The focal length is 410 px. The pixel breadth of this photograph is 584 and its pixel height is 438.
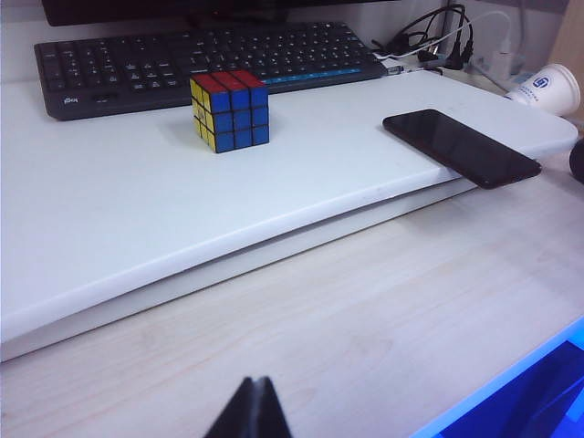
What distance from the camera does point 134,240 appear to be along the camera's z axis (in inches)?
11.20

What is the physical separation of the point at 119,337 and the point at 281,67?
39.4 cm

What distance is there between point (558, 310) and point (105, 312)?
324 millimetres

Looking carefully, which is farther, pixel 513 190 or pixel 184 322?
pixel 513 190

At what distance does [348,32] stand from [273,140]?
0.31 m

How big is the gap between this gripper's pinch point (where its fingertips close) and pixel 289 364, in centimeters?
18.0

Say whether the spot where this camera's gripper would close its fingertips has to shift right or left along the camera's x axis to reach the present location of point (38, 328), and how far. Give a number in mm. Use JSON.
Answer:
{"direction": "left", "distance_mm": 140}

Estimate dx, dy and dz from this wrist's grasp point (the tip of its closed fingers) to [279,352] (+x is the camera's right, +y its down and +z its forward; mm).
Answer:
(-4, 50, 179)

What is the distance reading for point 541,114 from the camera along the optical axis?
1.608ft

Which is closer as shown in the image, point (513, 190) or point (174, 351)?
point (174, 351)

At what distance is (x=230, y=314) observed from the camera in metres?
0.30

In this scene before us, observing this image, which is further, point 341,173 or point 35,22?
point 35,22

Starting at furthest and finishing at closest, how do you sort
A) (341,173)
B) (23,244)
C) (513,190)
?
1. (513,190)
2. (341,173)
3. (23,244)

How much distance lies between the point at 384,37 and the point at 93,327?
2.289 feet

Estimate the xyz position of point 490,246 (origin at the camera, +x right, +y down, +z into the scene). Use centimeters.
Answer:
(17.1, 2.4, 37.2)

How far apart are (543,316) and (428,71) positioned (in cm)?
42.6

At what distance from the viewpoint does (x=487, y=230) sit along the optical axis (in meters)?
0.39

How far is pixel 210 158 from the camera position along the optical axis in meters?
0.38

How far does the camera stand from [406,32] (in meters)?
0.77

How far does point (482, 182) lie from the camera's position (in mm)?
354

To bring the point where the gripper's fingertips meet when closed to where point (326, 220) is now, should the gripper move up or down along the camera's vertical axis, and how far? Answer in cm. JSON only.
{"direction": "up", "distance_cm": 3.8}

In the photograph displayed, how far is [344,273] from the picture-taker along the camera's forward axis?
33.7 cm

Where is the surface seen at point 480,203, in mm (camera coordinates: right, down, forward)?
(186, -17, 429)

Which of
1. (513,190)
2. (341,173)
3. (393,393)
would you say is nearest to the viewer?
(393,393)

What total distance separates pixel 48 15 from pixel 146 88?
5.56 inches

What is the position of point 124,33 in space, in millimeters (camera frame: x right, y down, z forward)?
(-233, -249, 554)

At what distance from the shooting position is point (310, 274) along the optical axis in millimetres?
335
